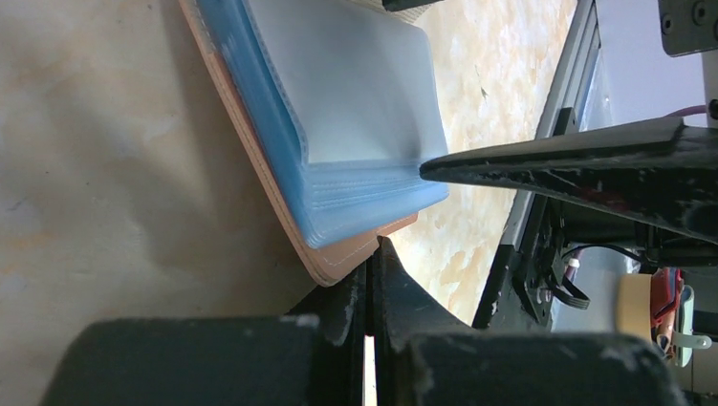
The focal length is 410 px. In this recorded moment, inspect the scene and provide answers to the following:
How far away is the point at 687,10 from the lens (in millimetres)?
108

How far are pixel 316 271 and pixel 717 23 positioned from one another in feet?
0.383

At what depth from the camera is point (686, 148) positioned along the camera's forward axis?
0.085m

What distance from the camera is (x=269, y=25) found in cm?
9.3

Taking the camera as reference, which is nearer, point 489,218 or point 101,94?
point 101,94

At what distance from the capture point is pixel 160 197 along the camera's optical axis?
0.099m

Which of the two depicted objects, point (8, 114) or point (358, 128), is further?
point (358, 128)

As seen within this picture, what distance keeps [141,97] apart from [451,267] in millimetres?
168

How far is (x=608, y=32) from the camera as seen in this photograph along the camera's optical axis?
51.6 centimetres

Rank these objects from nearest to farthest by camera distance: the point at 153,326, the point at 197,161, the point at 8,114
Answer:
the point at 153,326, the point at 8,114, the point at 197,161

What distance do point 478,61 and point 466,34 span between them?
0.065ft

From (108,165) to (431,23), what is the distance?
158mm

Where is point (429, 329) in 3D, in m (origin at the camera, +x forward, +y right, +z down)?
(0.072, 0.012, 0.022)

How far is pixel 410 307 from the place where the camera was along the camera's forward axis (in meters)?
0.085

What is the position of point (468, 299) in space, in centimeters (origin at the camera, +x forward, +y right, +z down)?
(23.4, 6.3, 5.5)

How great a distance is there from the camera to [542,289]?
302 millimetres

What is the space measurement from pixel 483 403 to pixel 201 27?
3.70 inches

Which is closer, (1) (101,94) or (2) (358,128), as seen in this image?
(1) (101,94)

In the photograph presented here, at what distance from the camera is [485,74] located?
247 mm

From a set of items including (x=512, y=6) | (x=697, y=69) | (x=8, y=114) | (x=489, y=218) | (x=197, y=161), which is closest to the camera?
(x=8, y=114)

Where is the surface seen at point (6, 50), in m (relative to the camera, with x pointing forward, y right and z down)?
(0.077, -0.065, -0.028)

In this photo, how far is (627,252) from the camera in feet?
1.004

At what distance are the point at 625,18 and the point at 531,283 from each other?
0.411 meters
